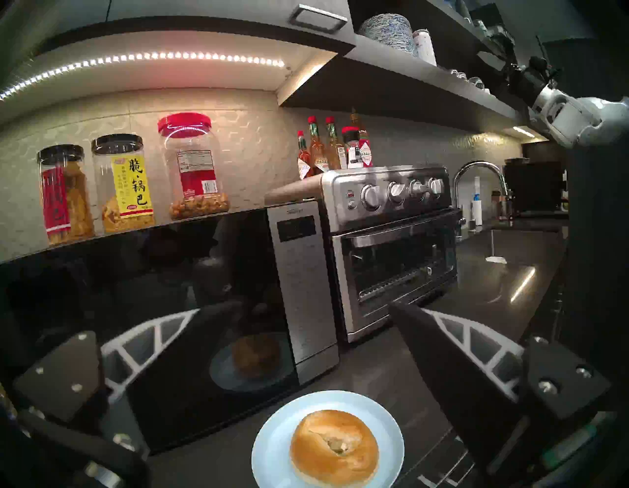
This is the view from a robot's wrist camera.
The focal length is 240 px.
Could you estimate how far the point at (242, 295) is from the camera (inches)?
~12 in
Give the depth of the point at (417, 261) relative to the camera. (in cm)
~59 cm
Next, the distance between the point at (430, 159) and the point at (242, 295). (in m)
~1.22 m
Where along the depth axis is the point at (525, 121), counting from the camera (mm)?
~1233 mm
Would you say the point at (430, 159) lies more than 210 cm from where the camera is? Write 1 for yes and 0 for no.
0
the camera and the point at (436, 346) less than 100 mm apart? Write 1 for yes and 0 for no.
1
